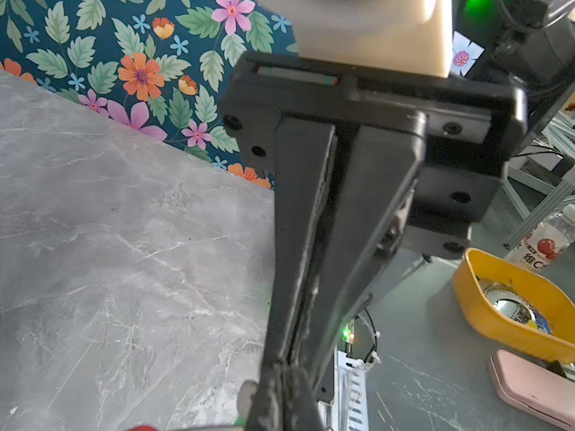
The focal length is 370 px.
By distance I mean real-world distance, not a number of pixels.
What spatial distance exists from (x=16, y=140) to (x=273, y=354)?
606 mm

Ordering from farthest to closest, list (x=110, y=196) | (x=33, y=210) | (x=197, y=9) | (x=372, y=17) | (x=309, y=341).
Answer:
(x=197, y=9) → (x=110, y=196) → (x=33, y=210) → (x=309, y=341) → (x=372, y=17)

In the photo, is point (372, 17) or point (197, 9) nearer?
point (372, 17)

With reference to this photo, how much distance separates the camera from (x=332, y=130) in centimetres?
11.9

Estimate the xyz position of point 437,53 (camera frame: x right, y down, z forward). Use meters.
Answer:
(0.046, -0.047, 0.110)

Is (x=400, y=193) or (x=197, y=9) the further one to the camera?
(x=197, y=9)

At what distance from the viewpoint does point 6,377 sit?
1.168 ft

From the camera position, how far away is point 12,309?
39.5 centimetres

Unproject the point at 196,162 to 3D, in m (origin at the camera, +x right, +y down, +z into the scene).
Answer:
(-0.170, -0.093, 0.683)

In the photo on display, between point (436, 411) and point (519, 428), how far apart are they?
14.8 centimetres

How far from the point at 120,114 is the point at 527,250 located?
894 mm

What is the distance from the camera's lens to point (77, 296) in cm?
43.2

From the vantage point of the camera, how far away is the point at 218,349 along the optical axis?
462mm

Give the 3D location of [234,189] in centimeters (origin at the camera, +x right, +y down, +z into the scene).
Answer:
(-9.7, -4.7, 67.6)

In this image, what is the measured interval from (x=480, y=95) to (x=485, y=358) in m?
0.632

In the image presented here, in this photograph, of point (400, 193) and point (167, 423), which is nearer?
point (400, 193)

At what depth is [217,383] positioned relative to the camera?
0.435m

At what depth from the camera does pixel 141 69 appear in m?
0.680

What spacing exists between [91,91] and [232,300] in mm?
498

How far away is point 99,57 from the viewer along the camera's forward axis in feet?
2.207

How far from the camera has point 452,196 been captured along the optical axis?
143 millimetres

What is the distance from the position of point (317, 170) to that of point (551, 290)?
2.766 ft

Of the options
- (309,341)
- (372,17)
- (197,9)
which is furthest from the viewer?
(197,9)
